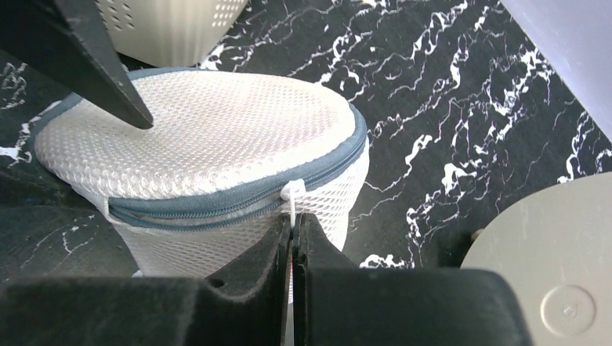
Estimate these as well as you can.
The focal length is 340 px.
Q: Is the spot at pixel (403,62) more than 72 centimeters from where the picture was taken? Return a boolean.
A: False
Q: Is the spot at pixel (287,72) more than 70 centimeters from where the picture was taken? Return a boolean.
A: False
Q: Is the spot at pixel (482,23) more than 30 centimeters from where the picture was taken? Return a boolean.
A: True
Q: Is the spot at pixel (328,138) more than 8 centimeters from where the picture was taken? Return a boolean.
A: True
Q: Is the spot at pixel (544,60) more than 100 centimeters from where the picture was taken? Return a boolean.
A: False
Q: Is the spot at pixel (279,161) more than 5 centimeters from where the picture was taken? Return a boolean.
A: True
